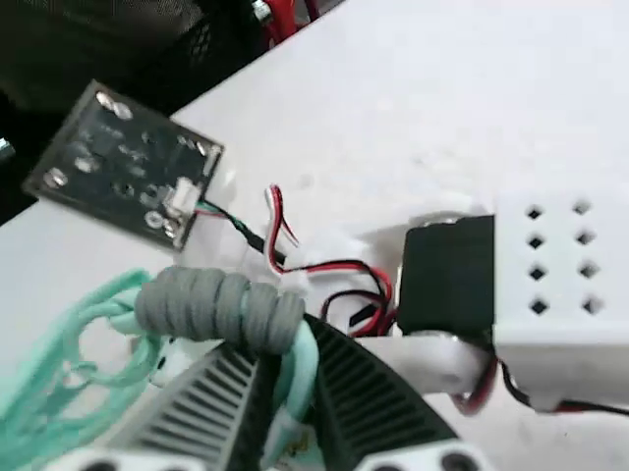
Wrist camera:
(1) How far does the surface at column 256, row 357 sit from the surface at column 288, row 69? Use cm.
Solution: Estimated: 46 centimeters.
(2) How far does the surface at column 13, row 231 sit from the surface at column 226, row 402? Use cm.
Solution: Estimated: 48 centimeters.
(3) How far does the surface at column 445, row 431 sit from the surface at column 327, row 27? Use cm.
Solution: Estimated: 54 centimeters.
